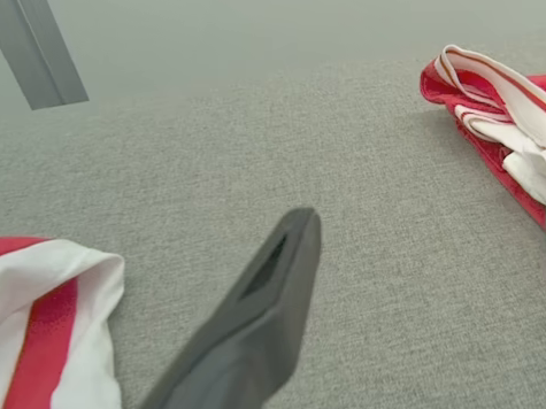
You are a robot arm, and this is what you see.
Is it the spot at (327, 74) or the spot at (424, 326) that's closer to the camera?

spot at (424, 326)

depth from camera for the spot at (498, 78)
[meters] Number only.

0.278

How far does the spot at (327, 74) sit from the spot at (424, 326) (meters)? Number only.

0.264

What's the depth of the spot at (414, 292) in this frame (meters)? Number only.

0.230

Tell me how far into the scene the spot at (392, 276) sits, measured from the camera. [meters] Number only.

0.240

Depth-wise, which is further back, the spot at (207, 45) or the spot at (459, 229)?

spot at (207, 45)

